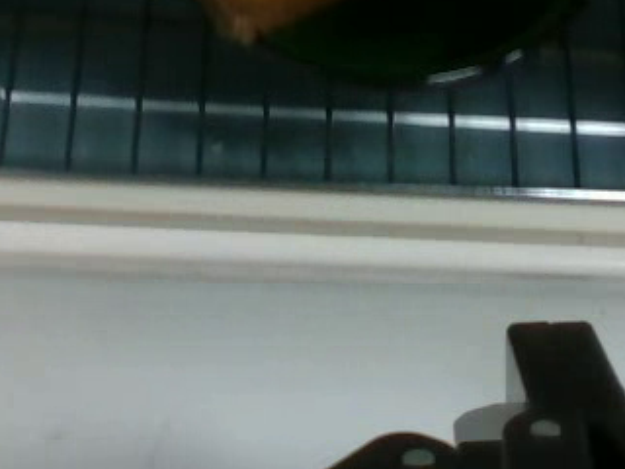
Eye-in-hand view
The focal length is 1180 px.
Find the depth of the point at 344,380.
46.0 cm.
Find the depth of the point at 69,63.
47.0 cm.
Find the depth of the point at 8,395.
45.4 cm.
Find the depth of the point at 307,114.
47.7 cm.
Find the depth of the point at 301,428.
45.0 cm.
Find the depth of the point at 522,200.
44.9 cm.
